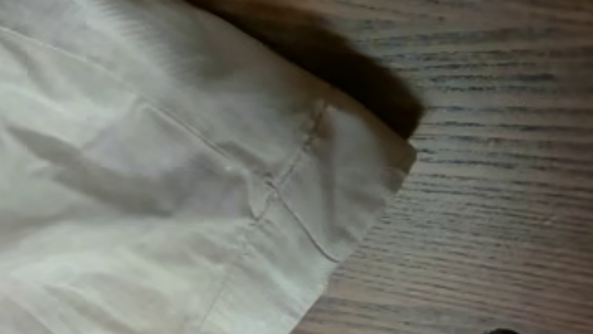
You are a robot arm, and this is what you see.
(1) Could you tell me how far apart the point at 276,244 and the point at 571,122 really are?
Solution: approx. 3 inches
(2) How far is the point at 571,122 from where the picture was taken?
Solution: approx. 6 inches
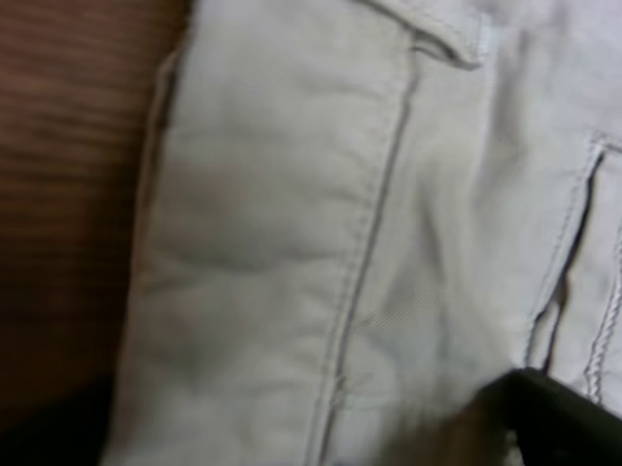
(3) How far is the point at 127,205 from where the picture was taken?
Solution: approx. 4 inches
